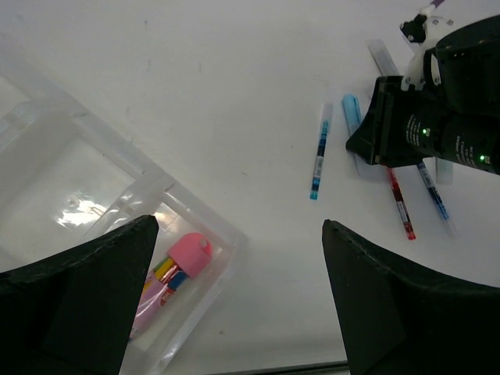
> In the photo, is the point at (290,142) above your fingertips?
Yes
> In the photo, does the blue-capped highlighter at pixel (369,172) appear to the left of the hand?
No
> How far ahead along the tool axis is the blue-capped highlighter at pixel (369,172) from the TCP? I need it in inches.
8.6 in
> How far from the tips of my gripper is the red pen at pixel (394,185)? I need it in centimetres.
36.6 cm
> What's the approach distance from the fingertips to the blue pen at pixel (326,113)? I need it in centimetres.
28.2 cm
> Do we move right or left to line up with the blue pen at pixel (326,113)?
Right
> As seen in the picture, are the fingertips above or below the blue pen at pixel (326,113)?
Below
